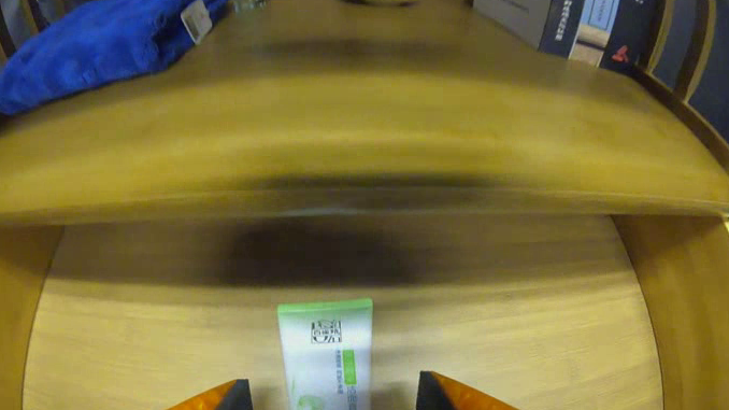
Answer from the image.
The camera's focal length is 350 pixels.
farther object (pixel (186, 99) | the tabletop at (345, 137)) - pixel (186, 99)
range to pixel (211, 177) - 12.4 cm
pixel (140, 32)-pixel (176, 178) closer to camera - pixel (176, 178)
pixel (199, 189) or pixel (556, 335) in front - pixel (199, 189)
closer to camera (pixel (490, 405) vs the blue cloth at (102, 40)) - pixel (490, 405)
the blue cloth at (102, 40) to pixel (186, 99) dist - 8.9 cm
